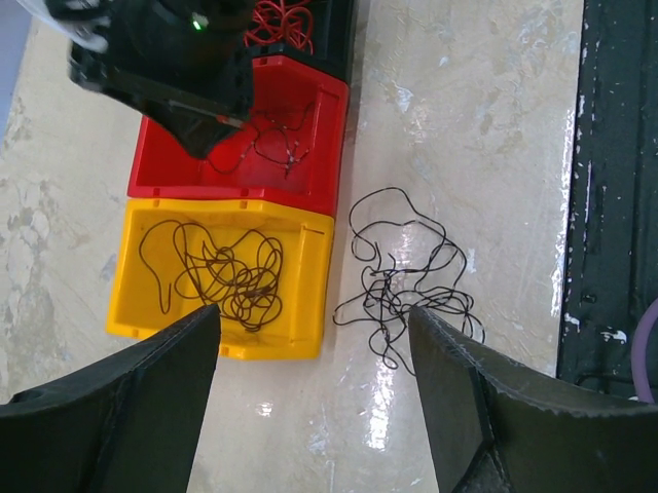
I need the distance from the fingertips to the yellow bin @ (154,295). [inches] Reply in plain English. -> Close to 10.8 inches.
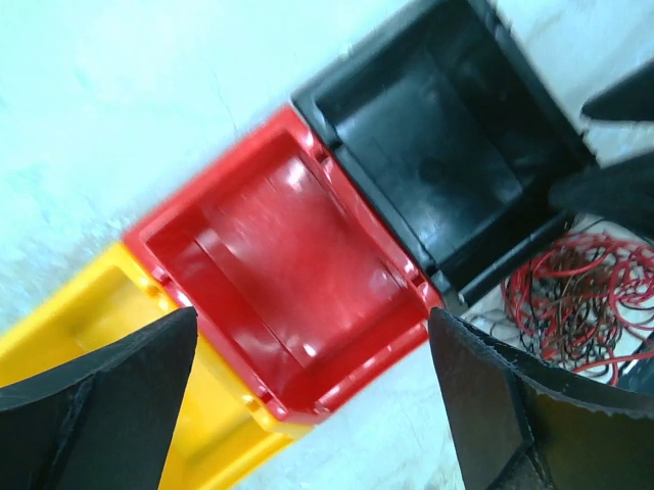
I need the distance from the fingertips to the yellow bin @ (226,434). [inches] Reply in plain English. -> Close to 8.5 inches.
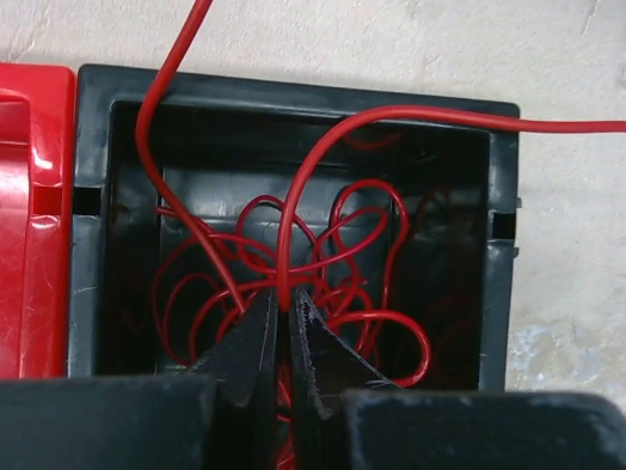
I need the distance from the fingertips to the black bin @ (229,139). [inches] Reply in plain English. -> Close to 2.1 inches.
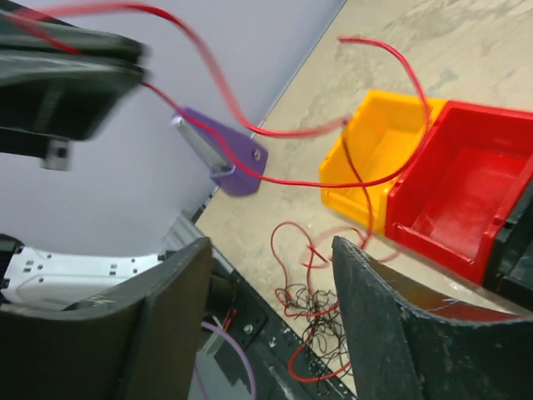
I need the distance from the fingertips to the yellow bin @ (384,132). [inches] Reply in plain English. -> Close to 17.1 inches.
